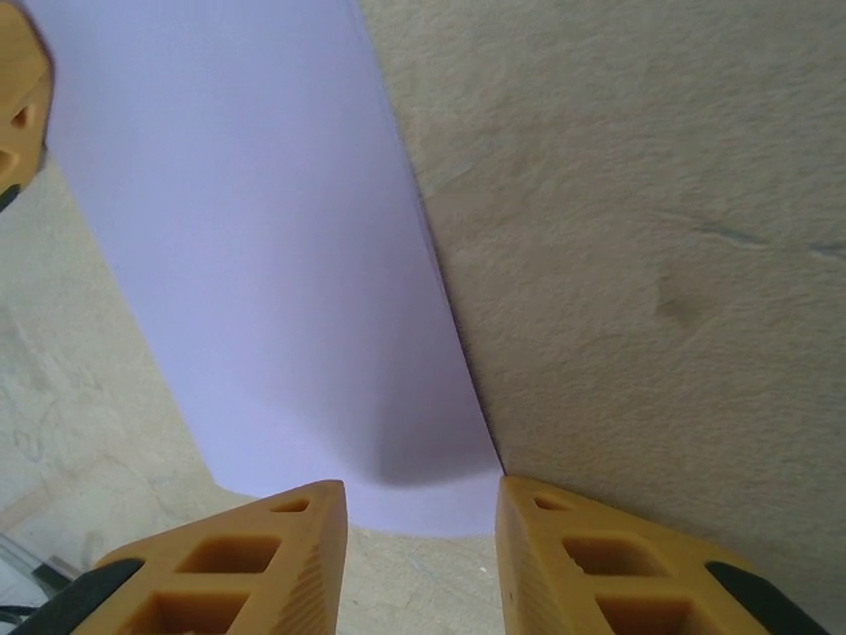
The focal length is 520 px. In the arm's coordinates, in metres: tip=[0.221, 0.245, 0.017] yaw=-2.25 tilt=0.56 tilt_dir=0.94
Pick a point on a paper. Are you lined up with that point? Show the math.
Paper: pixel (225, 142)
Where the gripper would land: (444, 476)
Gap right in the image ≈ -0.044 m
Gap up in the image ≈ 0.058 m
Image right, in the arm's axes = (cos(yaw), sin(yaw)) = (cos(-2.25), sin(-2.25)) = (-0.628, -0.778)
Image up, in the arm's axes = (-sin(yaw), cos(yaw)) = (0.778, -0.628)
Move = gap right × image right + gap up × image up = -0.044 × (-0.628, -0.778) + 0.058 × (0.778, -0.628) = (0.073, -0.002) m
New position = tip + move = (0.221, 0.245) + (0.073, -0.002) = (0.294, 0.243) m
Distance to move = √(0.073² + (-0.002)²) = 0.073 m
Lined up (within 0.02 m)? 0.073 ≥ 0.02, so no
